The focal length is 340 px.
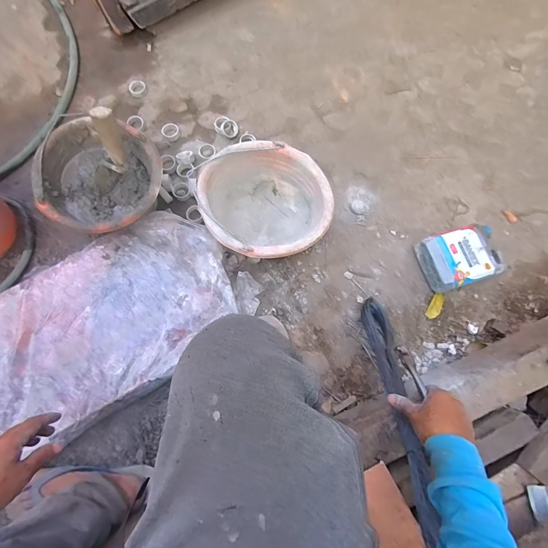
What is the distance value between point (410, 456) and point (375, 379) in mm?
211

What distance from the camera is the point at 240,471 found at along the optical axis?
0.280 meters

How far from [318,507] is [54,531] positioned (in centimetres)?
44.1

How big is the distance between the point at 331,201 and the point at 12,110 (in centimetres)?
84.7

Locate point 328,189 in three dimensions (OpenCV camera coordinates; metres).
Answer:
(0.106, -0.165, 0.670)

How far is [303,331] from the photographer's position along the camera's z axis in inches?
29.77

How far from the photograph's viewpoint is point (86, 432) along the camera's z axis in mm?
695

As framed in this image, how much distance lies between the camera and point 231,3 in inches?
37.95

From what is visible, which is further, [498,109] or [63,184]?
[498,109]

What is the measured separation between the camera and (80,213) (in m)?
0.700

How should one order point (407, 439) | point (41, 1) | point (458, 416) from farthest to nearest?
1. point (41, 1)
2. point (407, 439)
3. point (458, 416)

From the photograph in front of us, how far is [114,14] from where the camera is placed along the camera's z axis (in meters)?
0.816

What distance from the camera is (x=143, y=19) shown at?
34.16 inches

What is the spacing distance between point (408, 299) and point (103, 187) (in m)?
0.711

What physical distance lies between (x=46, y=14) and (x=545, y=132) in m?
1.403

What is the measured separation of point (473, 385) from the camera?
617 mm

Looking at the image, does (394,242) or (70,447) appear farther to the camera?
(394,242)

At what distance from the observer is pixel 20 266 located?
776 mm

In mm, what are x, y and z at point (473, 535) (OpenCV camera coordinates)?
(210, 275, 360)

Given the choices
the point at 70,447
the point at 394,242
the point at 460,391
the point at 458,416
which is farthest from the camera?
the point at 394,242

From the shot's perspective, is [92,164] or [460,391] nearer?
[460,391]

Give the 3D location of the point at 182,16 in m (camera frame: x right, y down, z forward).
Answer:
(-0.252, -0.705, 0.938)

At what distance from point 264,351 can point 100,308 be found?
54.0 centimetres
